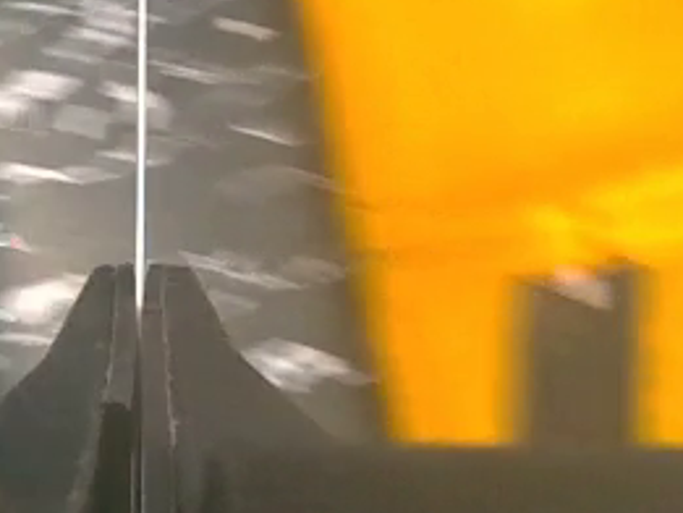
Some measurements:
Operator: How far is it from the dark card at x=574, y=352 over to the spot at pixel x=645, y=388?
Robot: 3.3cm or so.
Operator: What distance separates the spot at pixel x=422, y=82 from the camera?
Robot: I'd say 42.8cm.
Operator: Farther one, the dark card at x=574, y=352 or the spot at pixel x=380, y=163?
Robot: The dark card at x=574, y=352 lies farther out.
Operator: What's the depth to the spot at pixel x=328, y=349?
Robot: Looks like 42.0cm.
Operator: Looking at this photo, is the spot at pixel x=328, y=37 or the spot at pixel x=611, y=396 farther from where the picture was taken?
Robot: I think the spot at pixel x=611, y=396.
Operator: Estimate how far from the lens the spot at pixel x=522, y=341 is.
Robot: Depth: 43.9cm.
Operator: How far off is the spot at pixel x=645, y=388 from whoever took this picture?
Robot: I'd say 45.7cm.
